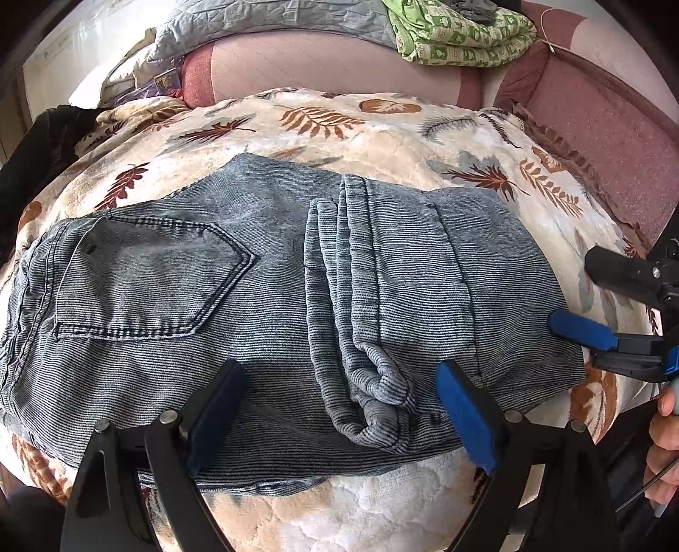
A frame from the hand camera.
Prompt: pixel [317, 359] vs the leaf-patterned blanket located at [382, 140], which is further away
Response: The leaf-patterned blanket located at [382, 140] is further.

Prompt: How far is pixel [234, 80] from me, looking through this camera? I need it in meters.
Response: Close to 0.413 m.

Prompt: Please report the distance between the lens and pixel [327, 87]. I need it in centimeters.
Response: I'd estimate 46.7 cm.

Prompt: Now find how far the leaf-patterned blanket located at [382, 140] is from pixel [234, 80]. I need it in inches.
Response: roughly 17.9 in

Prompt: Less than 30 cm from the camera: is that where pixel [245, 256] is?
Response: yes

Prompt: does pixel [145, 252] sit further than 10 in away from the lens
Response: no

